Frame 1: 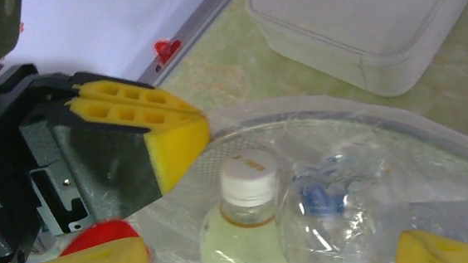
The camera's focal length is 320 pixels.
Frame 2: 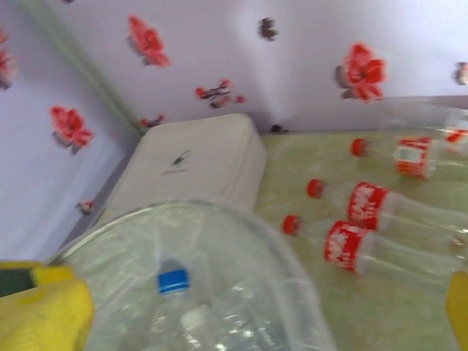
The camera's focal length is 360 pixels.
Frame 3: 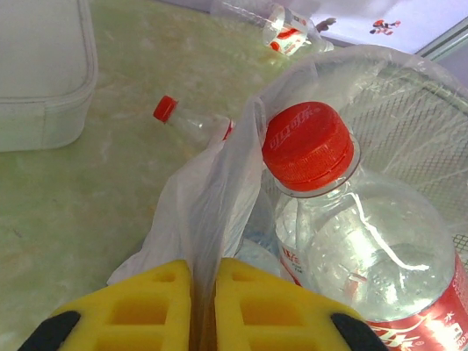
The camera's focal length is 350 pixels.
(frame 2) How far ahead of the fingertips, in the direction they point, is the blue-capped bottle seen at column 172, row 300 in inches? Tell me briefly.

7.7 in more.

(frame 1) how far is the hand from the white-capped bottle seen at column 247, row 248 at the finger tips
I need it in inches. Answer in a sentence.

It measures 3.3 in.

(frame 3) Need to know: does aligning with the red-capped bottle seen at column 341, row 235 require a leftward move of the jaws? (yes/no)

No

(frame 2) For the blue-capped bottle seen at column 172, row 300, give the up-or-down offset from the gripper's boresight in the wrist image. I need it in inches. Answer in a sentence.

Nudge it 8.4 in down.

